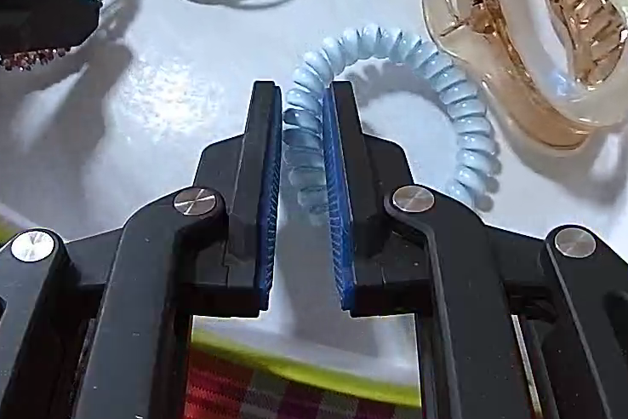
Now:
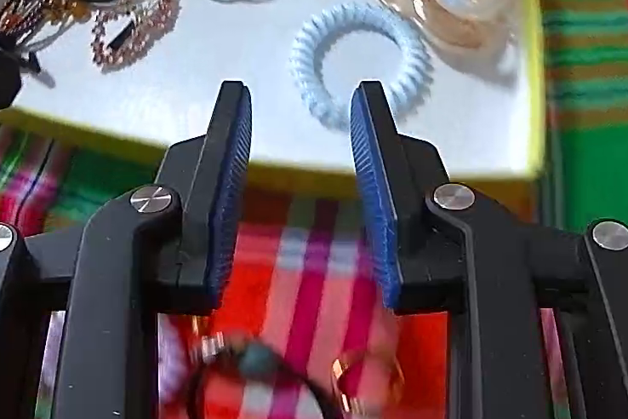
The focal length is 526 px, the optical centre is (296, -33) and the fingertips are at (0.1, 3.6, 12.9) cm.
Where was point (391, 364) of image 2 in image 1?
out of view
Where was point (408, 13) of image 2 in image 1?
[471, 63]
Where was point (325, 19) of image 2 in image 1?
[344, 49]
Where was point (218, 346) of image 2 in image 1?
out of view
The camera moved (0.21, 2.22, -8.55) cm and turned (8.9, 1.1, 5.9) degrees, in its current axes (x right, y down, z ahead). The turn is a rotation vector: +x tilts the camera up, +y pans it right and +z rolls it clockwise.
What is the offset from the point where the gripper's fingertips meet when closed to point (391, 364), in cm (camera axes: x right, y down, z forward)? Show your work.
In image 1: out of view, so can't triangulate
Depth ≈ 12.3 cm
Right of the camera ≈ 2.9 cm
Down from the camera ≈ 12.0 cm
Offset = (right, down, depth) - fingertips = (2.9, 12.0, 12.3) - (0.1, 3.6, 12.9) = (2.8, 8.4, -0.6) cm
Is that point where the fingertips would close? no
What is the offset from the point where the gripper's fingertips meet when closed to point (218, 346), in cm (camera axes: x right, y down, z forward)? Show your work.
In image 1: out of view, so can't triangulate
Depth ≈ 12.4 cm
Right of the camera ≈ -2.3 cm
Down from the camera ≈ 11.2 cm
Offset = (right, down, depth) - fingertips = (-2.3, 11.2, 12.4) - (0.1, 3.6, 12.9) = (-2.4, 7.6, -0.5) cm
Is that point where the fingertips would close? no
